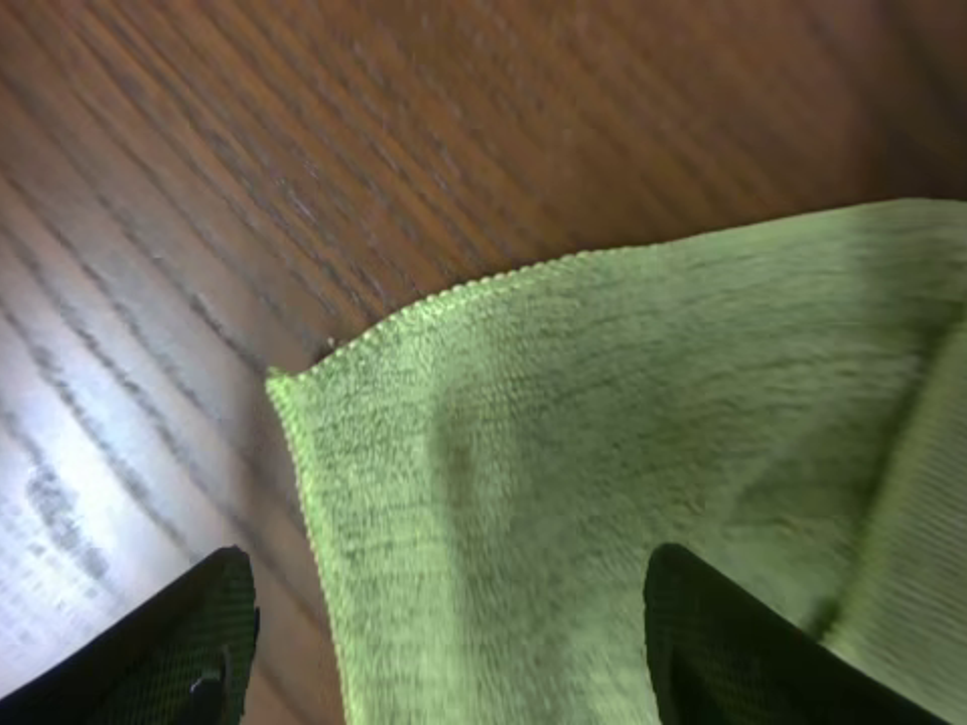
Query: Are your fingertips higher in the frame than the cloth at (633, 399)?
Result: No.
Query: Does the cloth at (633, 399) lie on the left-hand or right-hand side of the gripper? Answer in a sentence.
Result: With respect to the fingers, the cloth at (633, 399) is located on the right.
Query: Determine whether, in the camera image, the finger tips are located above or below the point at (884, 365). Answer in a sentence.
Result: The finger tips appear below the point at (884, 365) in the camera image.
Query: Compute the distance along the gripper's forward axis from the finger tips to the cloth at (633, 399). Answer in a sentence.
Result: Along the tool axis, the cloth at (633, 399) sits beyond the tool tip by 2.1 in.
